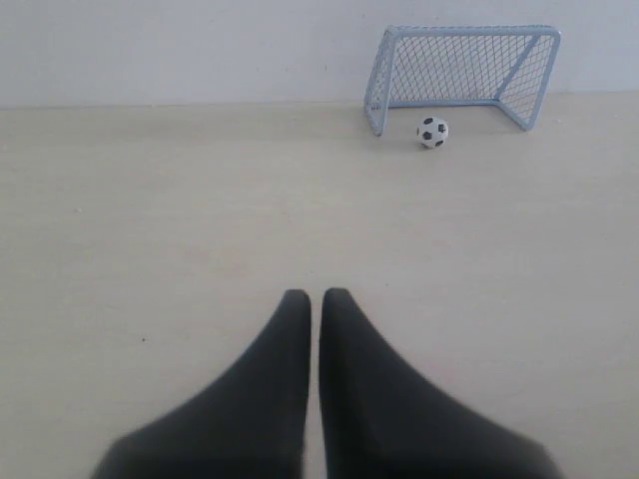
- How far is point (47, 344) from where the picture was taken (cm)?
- 34.3 centimetres.
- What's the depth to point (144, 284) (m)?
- 0.390 metres.
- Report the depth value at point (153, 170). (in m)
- 0.533 metres.
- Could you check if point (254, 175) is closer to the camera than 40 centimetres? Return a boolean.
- False
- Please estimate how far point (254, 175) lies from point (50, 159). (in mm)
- 228 millimetres.
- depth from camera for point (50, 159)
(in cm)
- 54.7 centimetres.
